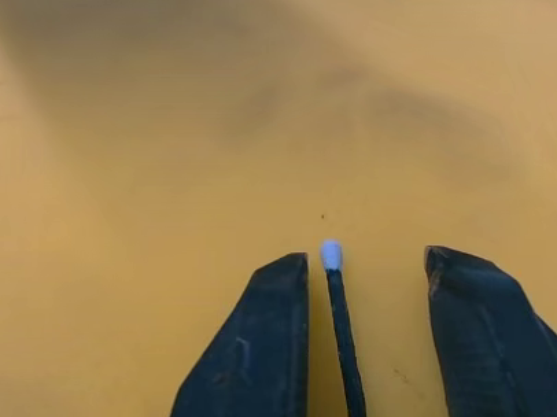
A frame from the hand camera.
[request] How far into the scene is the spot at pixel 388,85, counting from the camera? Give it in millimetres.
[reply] 140 mm
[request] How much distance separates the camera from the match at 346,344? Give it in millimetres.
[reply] 93 mm
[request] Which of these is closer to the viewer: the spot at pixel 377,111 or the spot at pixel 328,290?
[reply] the spot at pixel 328,290
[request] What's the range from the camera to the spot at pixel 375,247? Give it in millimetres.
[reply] 106 mm
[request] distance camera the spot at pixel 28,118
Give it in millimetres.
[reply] 140 mm
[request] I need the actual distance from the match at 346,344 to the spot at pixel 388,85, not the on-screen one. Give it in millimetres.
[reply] 76 mm
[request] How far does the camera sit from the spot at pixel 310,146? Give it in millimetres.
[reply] 128 mm
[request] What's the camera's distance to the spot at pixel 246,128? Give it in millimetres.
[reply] 133 mm
